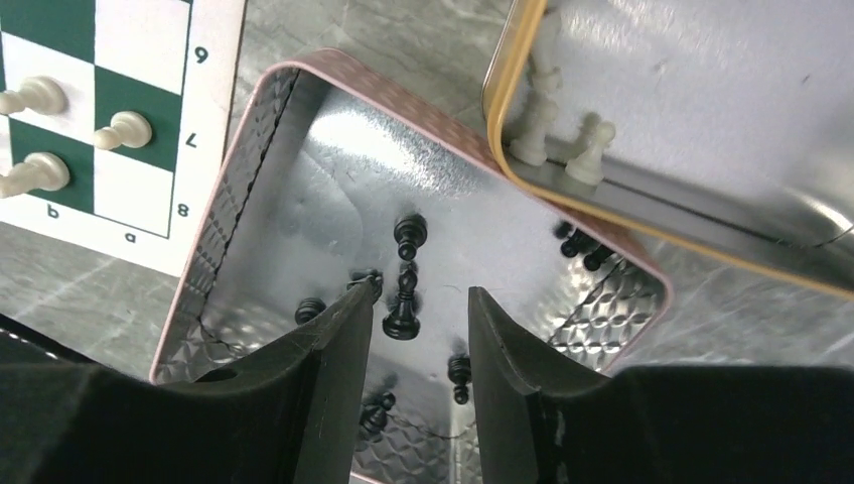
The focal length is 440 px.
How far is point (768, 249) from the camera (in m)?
0.19
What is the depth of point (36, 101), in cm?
18.2
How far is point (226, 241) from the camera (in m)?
0.21
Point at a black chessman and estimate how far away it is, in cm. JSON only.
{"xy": [597, 261], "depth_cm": 20.1}
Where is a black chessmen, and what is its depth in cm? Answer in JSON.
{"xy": [460, 370], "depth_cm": 24.3}
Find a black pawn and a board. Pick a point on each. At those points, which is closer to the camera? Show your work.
Black pawn: pixel (410, 229), depth ≈ 20.4 cm
Board: pixel (137, 55), depth ≈ 18.0 cm
Comparison: 18.0 < 20.4
Closer: board
